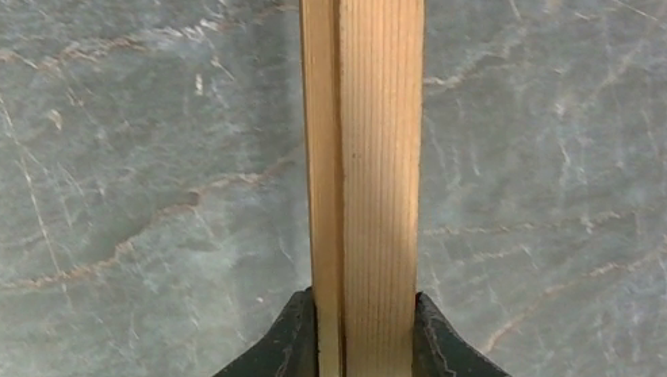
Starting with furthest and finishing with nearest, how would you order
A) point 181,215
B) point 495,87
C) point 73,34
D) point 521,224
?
point 521,224
point 495,87
point 181,215
point 73,34

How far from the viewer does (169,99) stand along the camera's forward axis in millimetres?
175

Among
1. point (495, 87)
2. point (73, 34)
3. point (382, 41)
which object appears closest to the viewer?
point (382, 41)

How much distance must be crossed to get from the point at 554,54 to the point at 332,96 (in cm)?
13.6

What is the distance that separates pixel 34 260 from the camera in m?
0.176

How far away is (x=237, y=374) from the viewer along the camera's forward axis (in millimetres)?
90

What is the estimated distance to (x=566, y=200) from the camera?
9.35 inches

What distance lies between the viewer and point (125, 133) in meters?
0.173

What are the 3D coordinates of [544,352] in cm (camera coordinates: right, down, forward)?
(10.0, 7.7, 26.4)

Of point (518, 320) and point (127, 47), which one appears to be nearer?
point (127, 47)

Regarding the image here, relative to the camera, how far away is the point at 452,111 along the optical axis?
0.206 m

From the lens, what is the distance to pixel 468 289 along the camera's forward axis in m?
0.235

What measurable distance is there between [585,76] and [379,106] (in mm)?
147

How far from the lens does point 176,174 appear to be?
0.182m

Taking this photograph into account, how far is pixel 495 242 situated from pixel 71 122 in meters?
0.157

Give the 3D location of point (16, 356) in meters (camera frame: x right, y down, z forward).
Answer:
(-0.098, 0.052, 0.183)

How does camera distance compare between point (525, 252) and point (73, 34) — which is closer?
point (73, 34)

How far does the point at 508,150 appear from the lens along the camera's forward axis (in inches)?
8.65

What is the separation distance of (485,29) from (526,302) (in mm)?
119

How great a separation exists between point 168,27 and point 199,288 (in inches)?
3.23

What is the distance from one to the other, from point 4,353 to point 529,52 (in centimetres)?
20.0

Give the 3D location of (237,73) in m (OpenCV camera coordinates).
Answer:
(-0.028, -0.034, 0.179)
